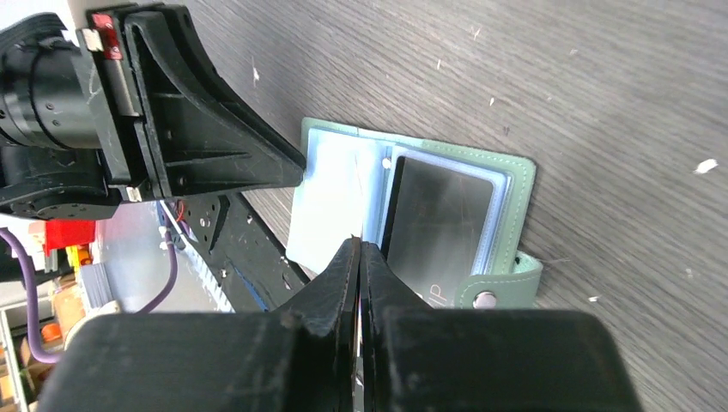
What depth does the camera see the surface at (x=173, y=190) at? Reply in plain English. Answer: 22.2 cm from the camera.
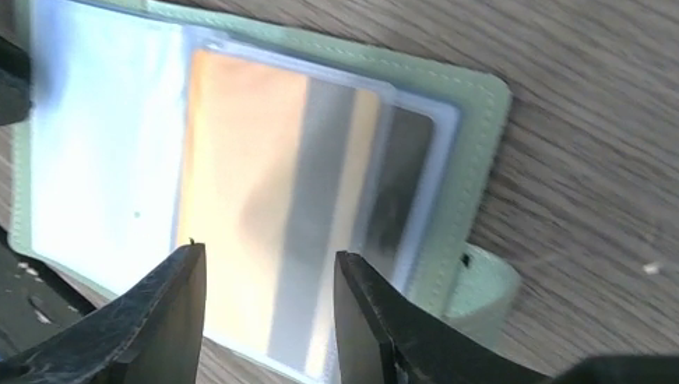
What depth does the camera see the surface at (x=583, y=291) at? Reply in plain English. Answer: 14.8 cm from the camera.
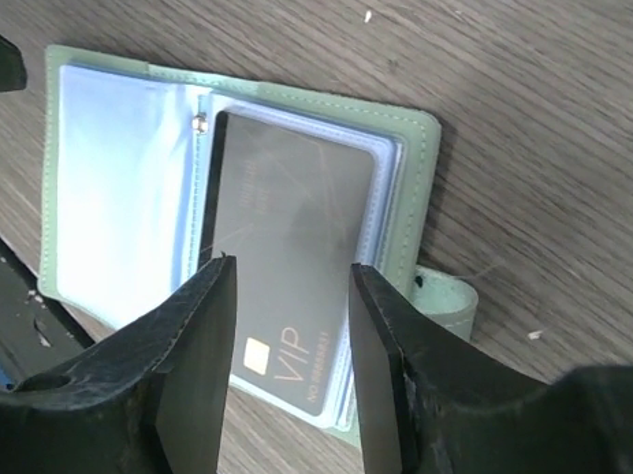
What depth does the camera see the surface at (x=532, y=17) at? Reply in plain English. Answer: 13.8 cm from the camera.
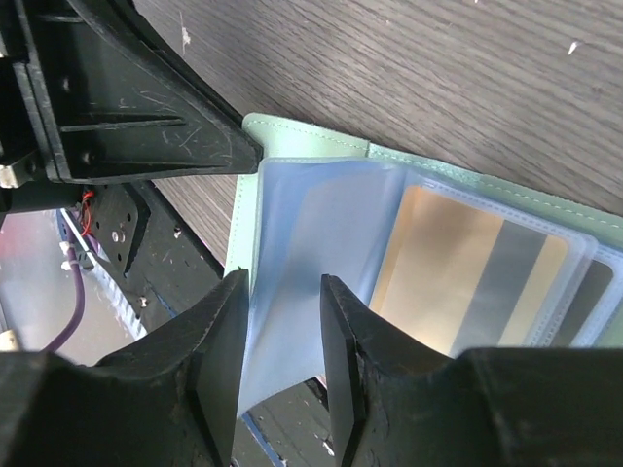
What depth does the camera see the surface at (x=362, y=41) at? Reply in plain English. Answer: 16.8 cm from the camera.
